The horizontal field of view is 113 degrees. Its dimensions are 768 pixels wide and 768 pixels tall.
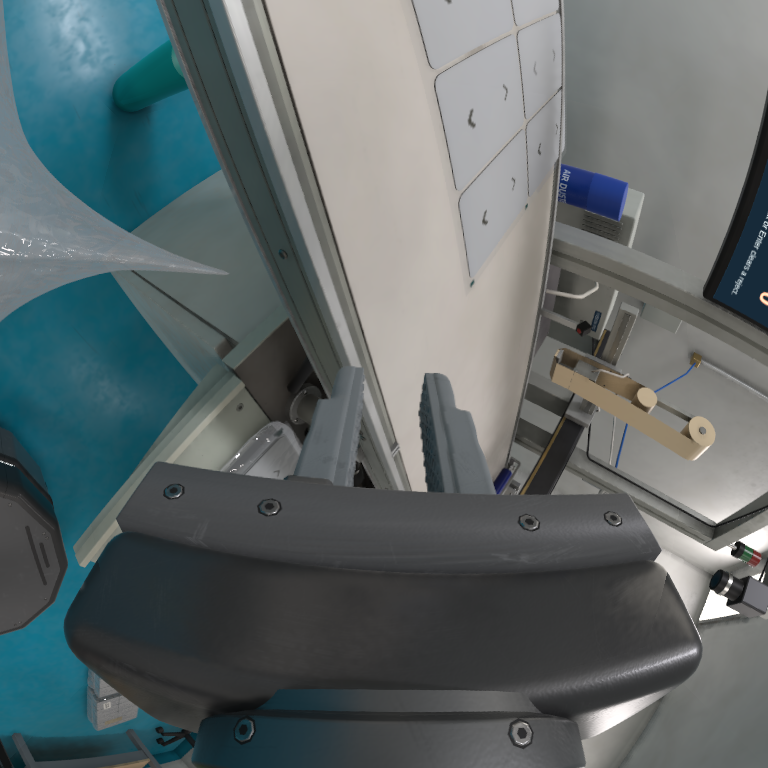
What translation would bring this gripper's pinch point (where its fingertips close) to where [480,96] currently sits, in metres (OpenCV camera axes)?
(0.060, -0.192, 0.038)

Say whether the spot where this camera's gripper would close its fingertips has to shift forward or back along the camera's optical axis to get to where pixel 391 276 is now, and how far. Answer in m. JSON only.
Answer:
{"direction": "forward", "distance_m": 0.056}

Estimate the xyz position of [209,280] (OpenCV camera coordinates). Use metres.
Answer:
(-0.225, -0.133, 0.453)

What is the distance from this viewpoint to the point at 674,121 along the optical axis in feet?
2.34

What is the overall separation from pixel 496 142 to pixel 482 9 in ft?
0.34

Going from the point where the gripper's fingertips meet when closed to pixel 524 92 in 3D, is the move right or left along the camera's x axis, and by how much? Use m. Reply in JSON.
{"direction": "right", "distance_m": 0.112}

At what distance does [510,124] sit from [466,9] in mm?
112

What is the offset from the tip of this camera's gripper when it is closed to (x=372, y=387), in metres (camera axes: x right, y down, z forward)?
(-0.011, 0.000, 0.096)

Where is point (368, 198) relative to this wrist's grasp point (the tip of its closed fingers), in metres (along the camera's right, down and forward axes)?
(-0.011, -0.094, 0.011)

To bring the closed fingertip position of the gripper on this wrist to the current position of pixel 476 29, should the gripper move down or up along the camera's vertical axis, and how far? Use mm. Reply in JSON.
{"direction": "up", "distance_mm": 222}

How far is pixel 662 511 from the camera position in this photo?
747 mm

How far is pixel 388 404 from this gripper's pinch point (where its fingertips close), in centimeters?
12.5

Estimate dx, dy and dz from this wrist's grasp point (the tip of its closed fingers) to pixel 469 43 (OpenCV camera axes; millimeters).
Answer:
(48, -209, 3)

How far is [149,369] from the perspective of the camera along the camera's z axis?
915 mm

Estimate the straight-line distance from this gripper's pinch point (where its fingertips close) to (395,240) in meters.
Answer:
0.09

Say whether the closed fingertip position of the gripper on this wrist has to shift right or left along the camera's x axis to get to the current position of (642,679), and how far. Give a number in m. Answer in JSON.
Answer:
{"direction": "right", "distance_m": 0.036}

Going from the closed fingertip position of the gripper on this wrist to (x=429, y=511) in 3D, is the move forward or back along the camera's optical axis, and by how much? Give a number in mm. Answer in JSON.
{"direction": "back", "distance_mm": 92}

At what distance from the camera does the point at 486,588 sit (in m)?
0.06

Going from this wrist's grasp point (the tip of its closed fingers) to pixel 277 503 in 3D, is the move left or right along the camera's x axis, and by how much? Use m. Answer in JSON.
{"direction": "left", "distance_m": 0.024}

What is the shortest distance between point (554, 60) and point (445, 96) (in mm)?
214
